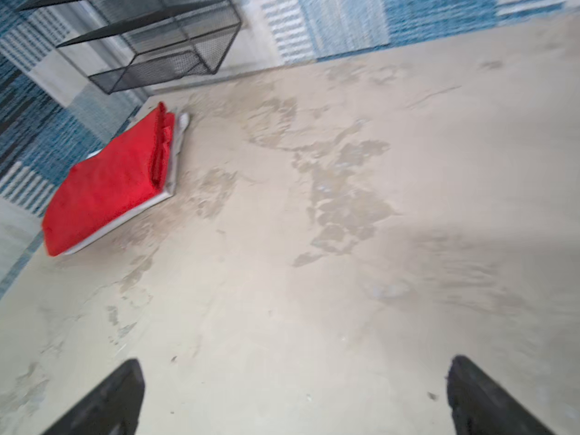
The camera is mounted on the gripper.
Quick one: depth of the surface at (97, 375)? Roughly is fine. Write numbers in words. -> Thirty-eight centimetres
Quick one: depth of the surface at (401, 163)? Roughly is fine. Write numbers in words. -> Thirty-four centimetres
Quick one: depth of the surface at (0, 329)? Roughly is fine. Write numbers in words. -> Fifty-two centimetres
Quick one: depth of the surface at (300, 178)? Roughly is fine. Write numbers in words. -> Thirty-nine centimetres
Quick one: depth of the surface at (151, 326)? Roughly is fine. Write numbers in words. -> Thirty-eight centimetres
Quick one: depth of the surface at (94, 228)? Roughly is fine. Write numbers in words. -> Forty-nine centimetres
